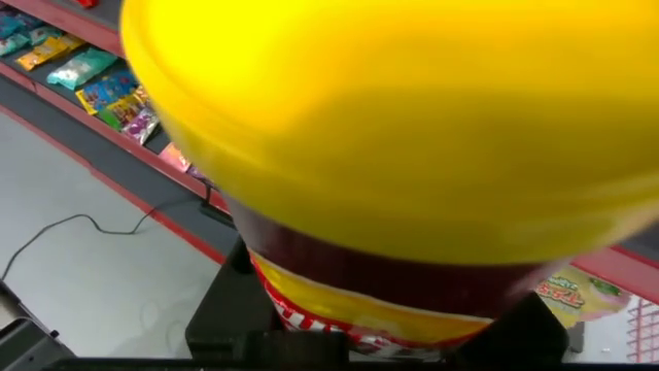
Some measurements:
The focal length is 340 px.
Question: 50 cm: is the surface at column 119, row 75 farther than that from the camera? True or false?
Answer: True

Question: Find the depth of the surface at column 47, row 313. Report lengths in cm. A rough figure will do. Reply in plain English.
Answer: The camera sees the surface at column 47, row 313 at a depth of 123 cm.

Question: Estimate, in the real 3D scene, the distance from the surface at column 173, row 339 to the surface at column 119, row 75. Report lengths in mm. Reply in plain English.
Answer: The distance separating the surface at column 173, row 339 and the surface at column 119, row 75 is roughly 922 mm.

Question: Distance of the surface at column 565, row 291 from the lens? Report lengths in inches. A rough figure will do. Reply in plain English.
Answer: Relative to the camera, the surface at column 565, row 291 sits at a depth of 24 in.

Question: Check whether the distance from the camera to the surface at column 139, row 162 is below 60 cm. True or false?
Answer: False

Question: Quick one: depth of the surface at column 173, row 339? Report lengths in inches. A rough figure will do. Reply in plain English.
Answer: The distance between the lens and the surface at column 173, row 339 is 46 in.

